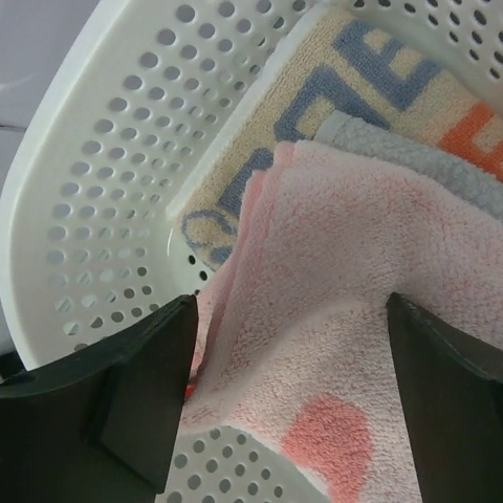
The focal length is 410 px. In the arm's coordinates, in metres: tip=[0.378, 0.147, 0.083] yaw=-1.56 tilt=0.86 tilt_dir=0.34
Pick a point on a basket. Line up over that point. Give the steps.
Basket: at (84, 210)
Spot straight below the gripper: (290, 304)
Offset right in the picture ≈ -0.118 m
Offset up in the picture ≈ 0.037 m
Picture right, in the arm's axes = (cos(yaw), sin(yaw)) = (cos(-1.56), sin(-1.56)) = (0.011, -1.000)
Picture up, in the arm's axes = (-sin(yaw), cos(yaw)) = (1.000, 0.011)
Move = offset right * picture right + offset up * picture up = -0.118 * (0.011, -1.000) + 0.037 * (1.000, 0.011) = (0.036, 0.118) m
Target = tip + move = (0.378, 0.147) + (0.036, 0.118) = (0.414, 0.265) m
Distance to move = sqrt(0.036^2 + 0.118^2) = 0.123 m
Lined up to begin with (within 0.02 m)? 0.123 >= 0.02, so no
